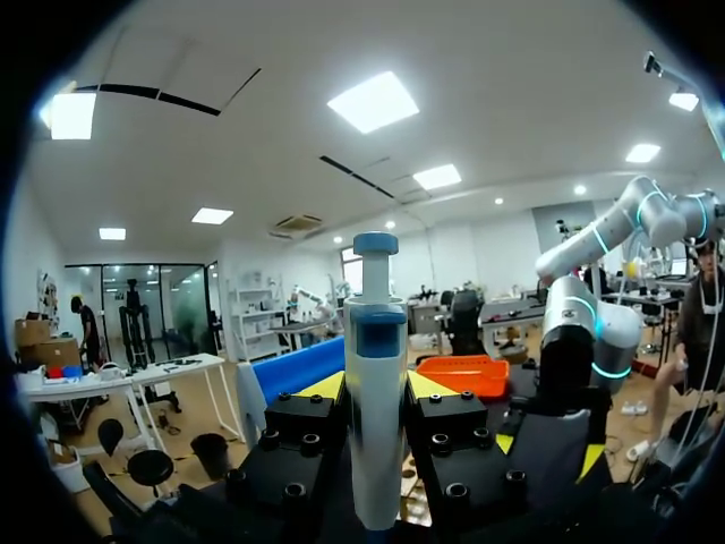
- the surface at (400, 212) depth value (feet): 14
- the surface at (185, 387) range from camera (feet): 8
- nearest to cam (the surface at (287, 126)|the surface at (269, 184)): surface at (287, 126)
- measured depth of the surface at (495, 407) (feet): 2
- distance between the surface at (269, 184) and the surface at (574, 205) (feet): 20
